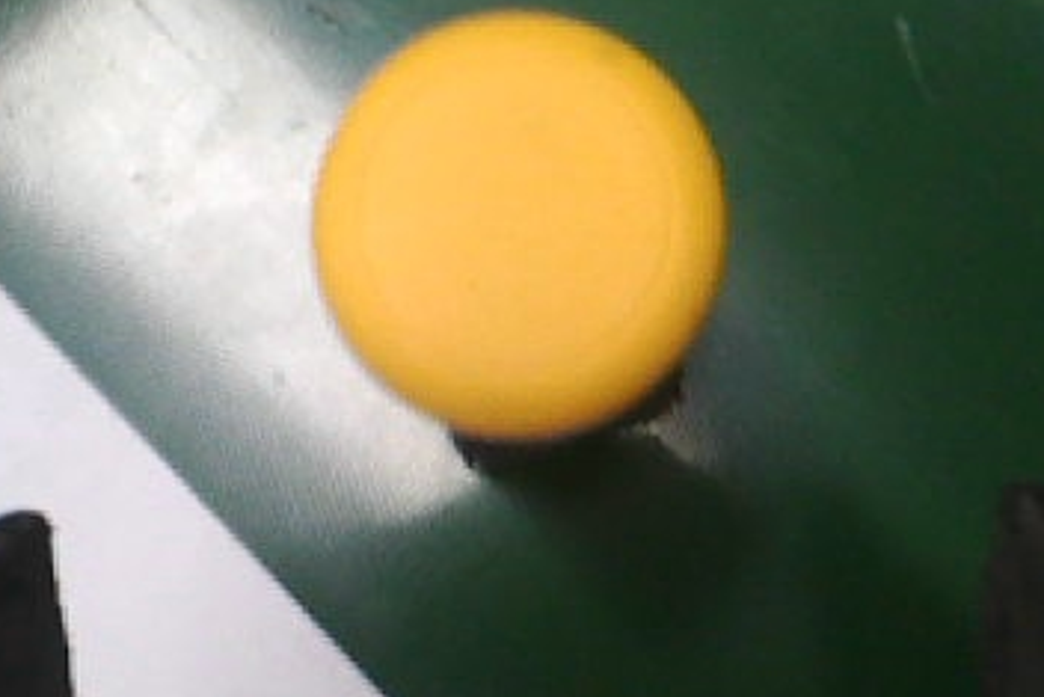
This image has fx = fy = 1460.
Q: How wide should I open the fingers to get around the yellow button (cm)? Round it. Answer in JSON.
A: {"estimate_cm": 3}
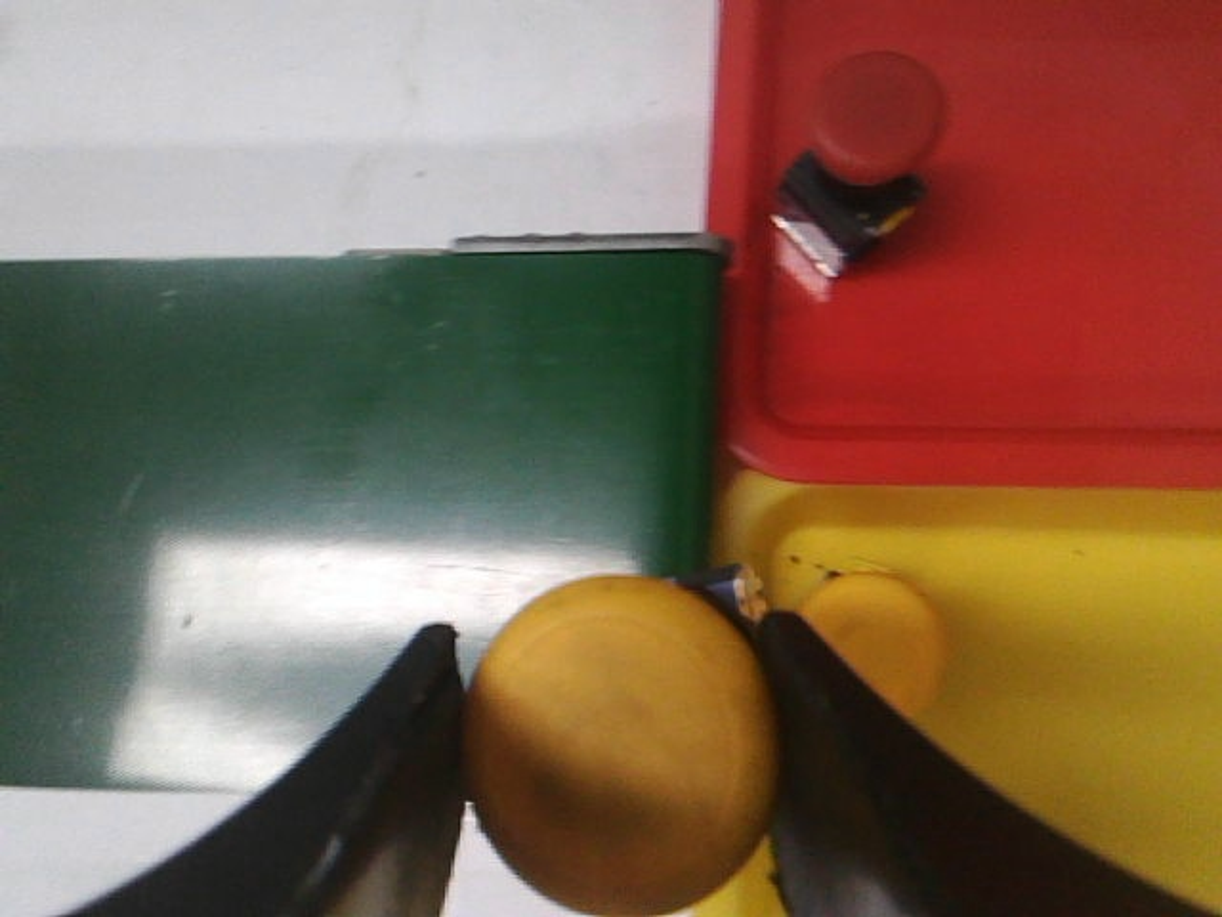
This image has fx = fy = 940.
Q: How wide should I open the fingers to get around the red cap (cm)? Round it. Answer in JSON.
A: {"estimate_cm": 3}
